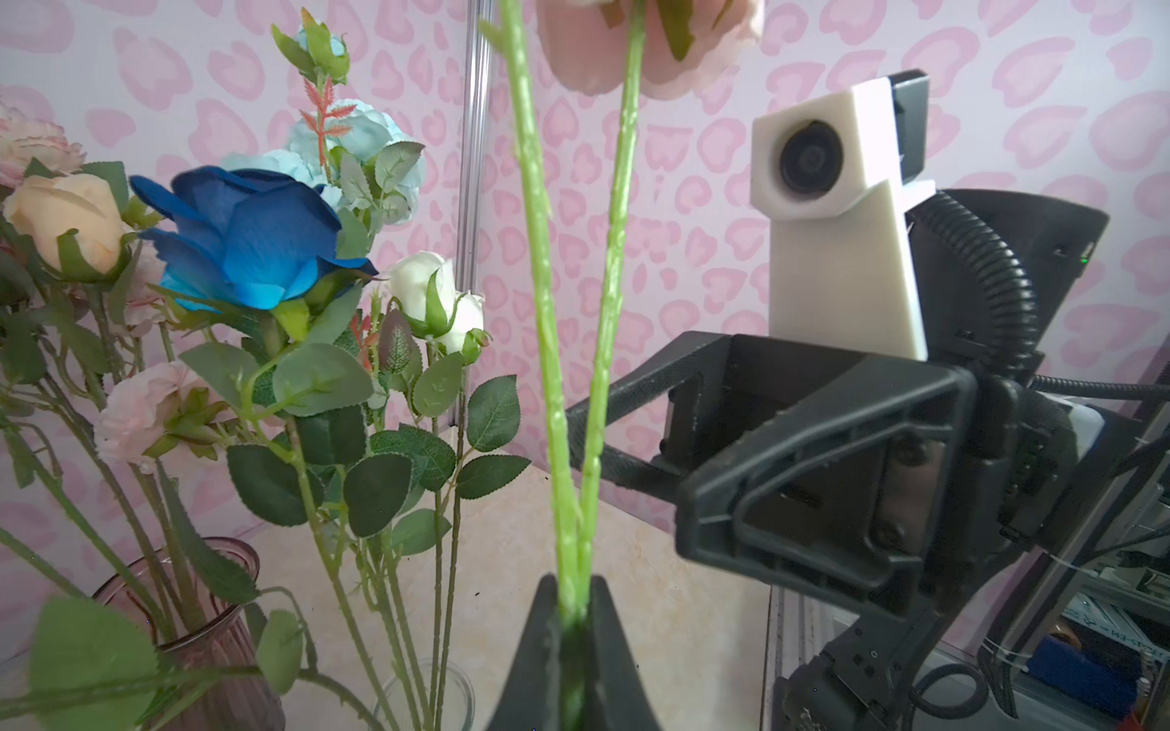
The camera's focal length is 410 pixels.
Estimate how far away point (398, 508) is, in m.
0.175
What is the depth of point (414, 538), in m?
0.283
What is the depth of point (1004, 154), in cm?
49.6
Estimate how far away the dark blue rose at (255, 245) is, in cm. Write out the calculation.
Physical size ≈ 4.6 cm
Edge pixels: (245, 169), (264, 310)
Size in pixels = √((264 − 245)² + (310 − 169)²) = 142 px
Distance from the camera = focal length × physical size / size in pixels = 410 × 4.6 / 142 = 13.3 cm
